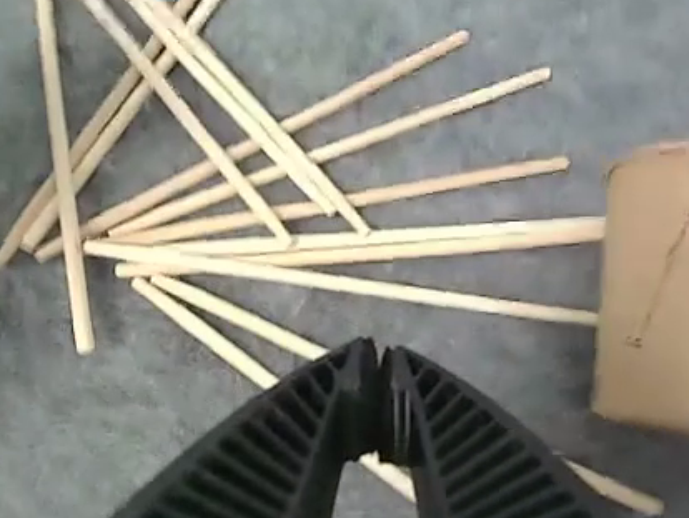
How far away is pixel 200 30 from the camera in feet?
1.060

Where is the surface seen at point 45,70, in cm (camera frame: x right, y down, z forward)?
(-11.7, -7.4, 30.9)

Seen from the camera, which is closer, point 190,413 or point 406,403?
point 406,403

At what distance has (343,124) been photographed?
0.306 meters

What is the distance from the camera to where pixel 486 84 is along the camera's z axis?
314 mm

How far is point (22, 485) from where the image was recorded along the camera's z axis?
9.99 inches

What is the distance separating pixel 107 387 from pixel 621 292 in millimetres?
173

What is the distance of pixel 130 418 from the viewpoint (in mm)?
261

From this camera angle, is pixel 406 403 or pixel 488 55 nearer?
pixel 406 403

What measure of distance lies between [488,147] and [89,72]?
0.536 feet

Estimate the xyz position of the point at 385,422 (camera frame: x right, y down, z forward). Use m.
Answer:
(0.007, 0.027, 0.124)

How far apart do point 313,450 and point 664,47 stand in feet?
0.939

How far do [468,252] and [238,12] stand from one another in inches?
5.71

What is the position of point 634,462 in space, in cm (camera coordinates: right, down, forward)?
(9.9, 6.9, 25.3)

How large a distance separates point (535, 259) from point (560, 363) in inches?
1.61

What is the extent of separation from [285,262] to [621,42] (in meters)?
0.178

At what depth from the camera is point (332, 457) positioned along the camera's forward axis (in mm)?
114

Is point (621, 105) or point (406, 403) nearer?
point (406, 403)

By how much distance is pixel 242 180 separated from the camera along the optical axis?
0.294 metres

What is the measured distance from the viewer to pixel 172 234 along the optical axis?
28.1 cm

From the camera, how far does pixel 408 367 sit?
125mm
